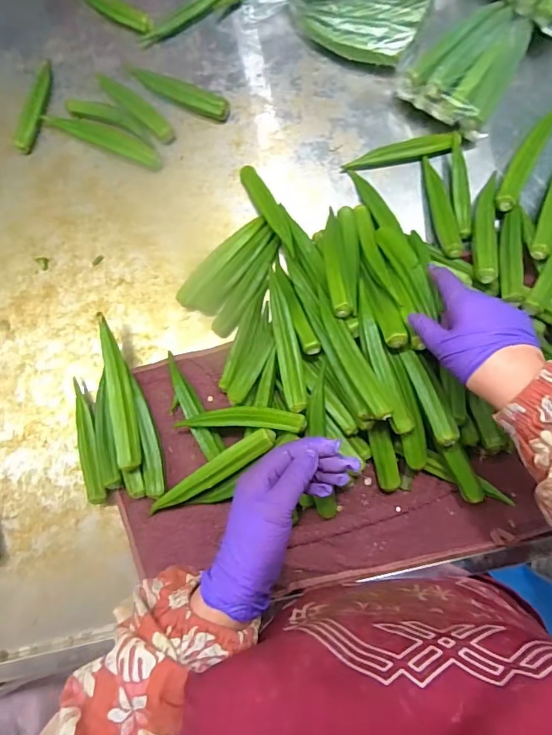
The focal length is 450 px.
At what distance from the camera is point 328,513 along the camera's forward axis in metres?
0.456

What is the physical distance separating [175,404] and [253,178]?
0.278 meters

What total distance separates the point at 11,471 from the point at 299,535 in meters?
0.335

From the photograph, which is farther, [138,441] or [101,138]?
[101,138]

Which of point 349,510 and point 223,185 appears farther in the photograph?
point 223,185

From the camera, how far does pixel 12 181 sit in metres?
0.561

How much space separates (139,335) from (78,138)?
27.3 centimetres

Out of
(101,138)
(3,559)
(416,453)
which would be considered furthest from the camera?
(101,138)

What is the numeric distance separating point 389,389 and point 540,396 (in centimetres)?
12.5

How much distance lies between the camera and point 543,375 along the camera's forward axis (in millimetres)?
325

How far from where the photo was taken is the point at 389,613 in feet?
0.937

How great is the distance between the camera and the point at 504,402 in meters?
0.331

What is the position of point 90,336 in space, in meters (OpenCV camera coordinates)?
(-0.221, -0.037, 0.527)

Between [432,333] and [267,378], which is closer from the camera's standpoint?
[432,333]

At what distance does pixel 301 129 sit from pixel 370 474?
418 millimetres

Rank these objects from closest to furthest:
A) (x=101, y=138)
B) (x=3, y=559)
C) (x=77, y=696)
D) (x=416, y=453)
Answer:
1. (x=77, y=696)
2. (x=416, y=453)
3. (x=3, y=559)
4. (x=101, y=138)

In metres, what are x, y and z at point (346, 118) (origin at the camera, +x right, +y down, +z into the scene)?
(0.085, -0.301, 0.549)

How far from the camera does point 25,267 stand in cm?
54.2

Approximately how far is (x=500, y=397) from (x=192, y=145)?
456 millimetres

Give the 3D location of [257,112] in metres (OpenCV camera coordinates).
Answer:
(-0.024, -0.315, 0.558)

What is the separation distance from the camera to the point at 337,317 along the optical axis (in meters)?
0.435

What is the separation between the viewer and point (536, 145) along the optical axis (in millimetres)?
513

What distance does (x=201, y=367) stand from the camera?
50.7 centimetres
